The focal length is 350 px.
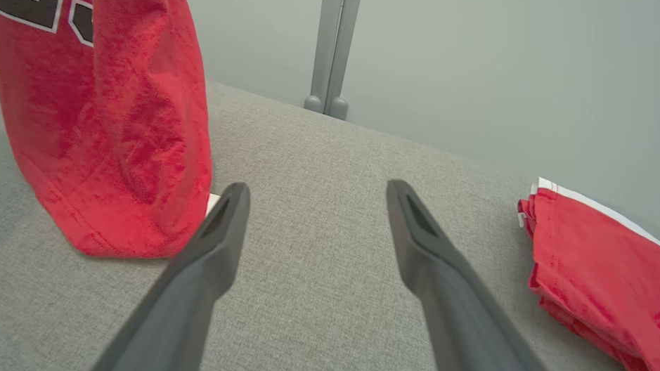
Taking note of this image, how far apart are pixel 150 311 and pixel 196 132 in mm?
201

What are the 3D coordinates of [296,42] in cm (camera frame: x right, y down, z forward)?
(-7.0, -29.5, 69.3)

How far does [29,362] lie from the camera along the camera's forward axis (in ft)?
0.625

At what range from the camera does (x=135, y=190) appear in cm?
24.2

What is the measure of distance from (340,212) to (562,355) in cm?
18.8

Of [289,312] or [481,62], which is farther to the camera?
[481,62]

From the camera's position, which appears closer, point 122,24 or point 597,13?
point 122,24

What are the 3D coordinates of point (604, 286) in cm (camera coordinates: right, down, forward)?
(18.8, 6.9, 25.0)

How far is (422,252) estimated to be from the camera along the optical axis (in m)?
0.080

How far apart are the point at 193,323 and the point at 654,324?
340 mm

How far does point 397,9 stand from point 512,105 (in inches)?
11.43

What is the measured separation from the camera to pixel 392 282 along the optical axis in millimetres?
269

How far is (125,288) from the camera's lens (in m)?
0.228

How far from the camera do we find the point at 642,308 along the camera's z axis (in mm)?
263

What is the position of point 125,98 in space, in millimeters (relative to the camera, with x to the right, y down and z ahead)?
(-130, -55, 207)

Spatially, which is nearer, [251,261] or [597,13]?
[251,261]

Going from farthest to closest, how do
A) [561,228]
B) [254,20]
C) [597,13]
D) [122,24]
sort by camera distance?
[254,20] > [597,13] > [561,228] > [122,24]

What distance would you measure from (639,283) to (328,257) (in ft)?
0.778

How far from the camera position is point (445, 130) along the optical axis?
0.752 metres

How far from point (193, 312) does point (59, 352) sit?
20.3 centimetres

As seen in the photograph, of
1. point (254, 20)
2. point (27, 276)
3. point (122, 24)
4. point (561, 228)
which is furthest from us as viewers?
point (254, 20)

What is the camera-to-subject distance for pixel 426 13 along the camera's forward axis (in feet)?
2.024

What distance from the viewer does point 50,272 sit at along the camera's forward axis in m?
0.227
